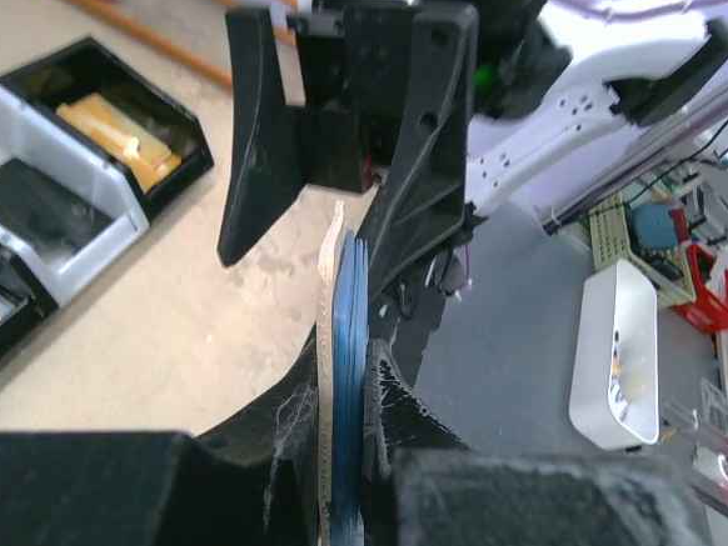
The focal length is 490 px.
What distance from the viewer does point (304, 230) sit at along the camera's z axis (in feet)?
2.160

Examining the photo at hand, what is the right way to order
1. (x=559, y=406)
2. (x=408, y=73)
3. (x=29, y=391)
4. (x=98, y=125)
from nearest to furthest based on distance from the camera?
1. (x=408, y=73)
2. (x=29, y=391)
3. (x=98, y=125)
4. (x=559, y=406)

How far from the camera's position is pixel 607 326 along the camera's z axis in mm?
779

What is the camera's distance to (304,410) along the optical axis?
0.090m

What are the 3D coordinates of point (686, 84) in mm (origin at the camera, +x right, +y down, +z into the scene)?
(300, -176, 438)

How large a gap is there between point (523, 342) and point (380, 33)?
0.639m

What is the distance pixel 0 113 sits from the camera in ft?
1.516

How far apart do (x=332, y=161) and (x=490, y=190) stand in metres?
0.360

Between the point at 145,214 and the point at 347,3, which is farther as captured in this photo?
the point at 145,214

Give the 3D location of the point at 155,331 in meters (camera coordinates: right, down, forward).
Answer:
(-0.213, 0.060, 0.502)

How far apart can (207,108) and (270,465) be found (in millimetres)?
704

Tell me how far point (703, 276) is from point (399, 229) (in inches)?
130.58

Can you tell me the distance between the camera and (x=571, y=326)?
0.846 metres

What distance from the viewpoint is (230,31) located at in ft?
0.743

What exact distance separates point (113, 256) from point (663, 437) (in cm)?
91.1

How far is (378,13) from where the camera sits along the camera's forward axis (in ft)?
0.689

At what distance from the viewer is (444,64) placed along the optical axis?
193 millimetres

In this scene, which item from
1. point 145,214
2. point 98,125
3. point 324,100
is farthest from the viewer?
point 98,125

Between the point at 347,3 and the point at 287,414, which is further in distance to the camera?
the point at 347,3

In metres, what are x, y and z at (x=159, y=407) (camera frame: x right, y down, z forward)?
(-0.197, 0.130, 0.472)

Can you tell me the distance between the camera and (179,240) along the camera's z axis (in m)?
0.560

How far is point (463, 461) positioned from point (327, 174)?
0.836 ft
